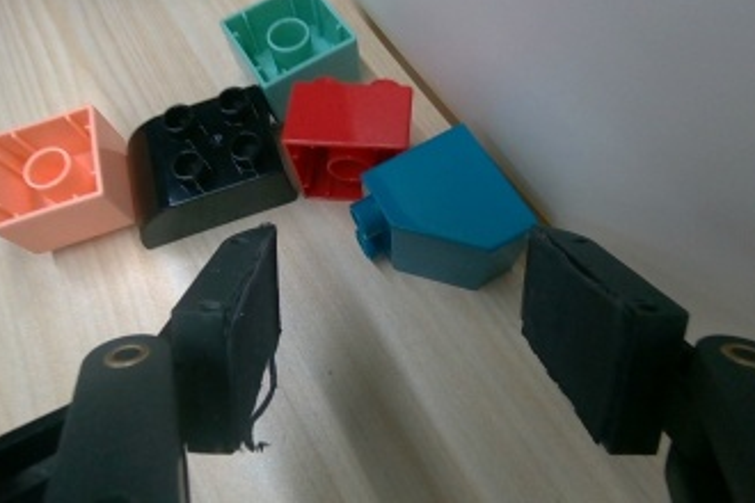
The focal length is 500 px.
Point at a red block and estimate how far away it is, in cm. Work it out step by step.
Location: (344, 136)
Opposite edges: (282, 137), (407, 142)
Span in pixels = √((407 - 282)² + (142 - 137)²) = 125 px
True span ≈ 3.1 cm
Depth = focal length · true span / span in pixels = 500 · 3.1 / 125 = 12.4 cm
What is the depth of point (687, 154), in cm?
8.2
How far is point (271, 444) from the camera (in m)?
0.126
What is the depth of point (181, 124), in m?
0.143
